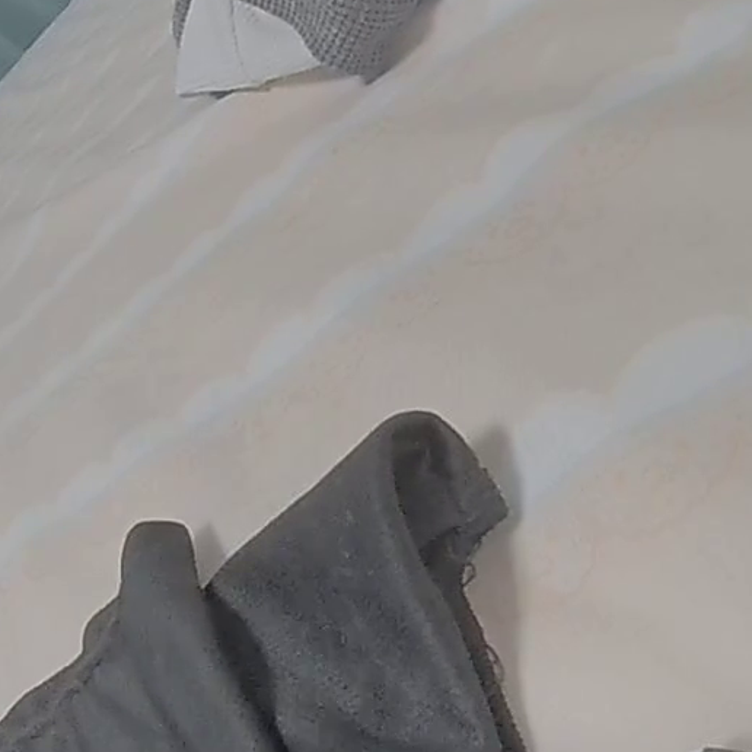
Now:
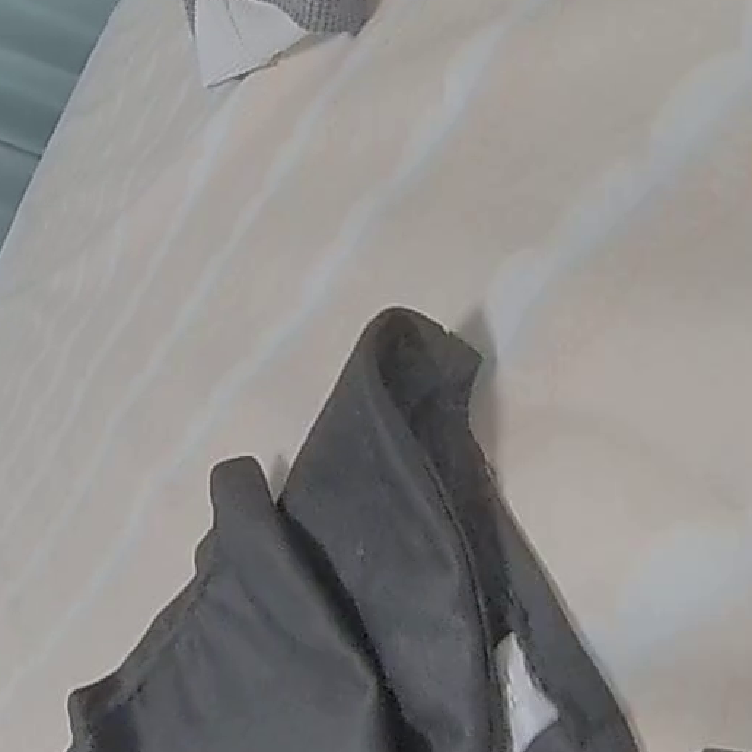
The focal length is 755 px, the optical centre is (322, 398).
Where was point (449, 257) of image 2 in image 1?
[468, 370]
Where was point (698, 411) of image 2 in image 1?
out of view
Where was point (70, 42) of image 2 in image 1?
[25, 16]
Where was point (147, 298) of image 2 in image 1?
[54, 310]
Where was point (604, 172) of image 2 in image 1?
[692, 325]
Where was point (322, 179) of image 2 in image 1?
[303, 234]
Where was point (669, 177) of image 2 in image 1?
out of view
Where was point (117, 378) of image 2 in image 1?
out of view
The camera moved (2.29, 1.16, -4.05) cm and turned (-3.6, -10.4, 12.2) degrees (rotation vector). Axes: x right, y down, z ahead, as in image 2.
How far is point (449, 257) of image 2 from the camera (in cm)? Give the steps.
In image 1: (468, 370)
Lens distortion: small
Corrected for the turn = (468, 370) rotated by (3.6, 10.4, -12.2) degrees = (602, 273)
Parallax in x = 602 - 449 = 153 px
Pixels from centre = 602 - 322 = 280 px
Depth = (focal length × move right - pixels from centre × move ahead) / parallax = (755 × 2.29 - 280 × (-4.05)) / 153 = (1728.95 - (-1134)) / 153 = 2862.95 / 153 = 18.7 cm
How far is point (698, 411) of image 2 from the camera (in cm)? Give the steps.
In image 1: out of view, so can't triangulate
Depth by eye ≈ 12.1 cm
